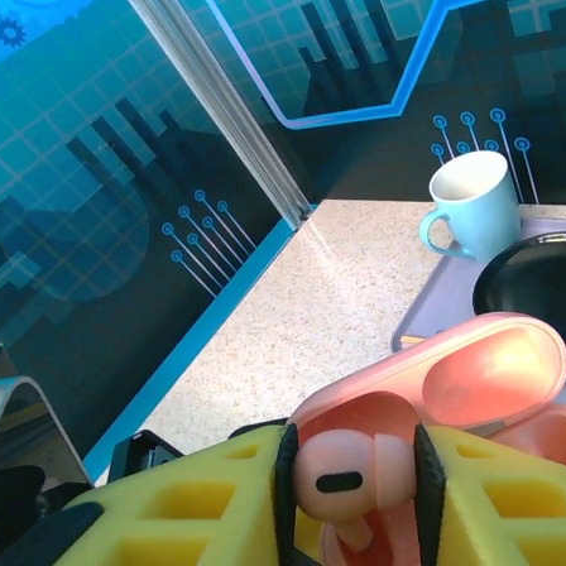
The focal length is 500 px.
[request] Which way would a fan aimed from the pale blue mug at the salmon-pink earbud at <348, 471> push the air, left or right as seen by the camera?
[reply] left
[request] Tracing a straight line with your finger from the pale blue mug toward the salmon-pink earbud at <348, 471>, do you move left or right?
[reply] left
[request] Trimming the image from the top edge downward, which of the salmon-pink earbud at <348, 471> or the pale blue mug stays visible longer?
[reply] the salmon-pink earbud
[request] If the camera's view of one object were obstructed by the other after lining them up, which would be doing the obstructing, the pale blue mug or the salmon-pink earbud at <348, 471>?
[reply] the salmon-pink earbud
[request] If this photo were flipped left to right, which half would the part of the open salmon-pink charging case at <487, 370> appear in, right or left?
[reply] left
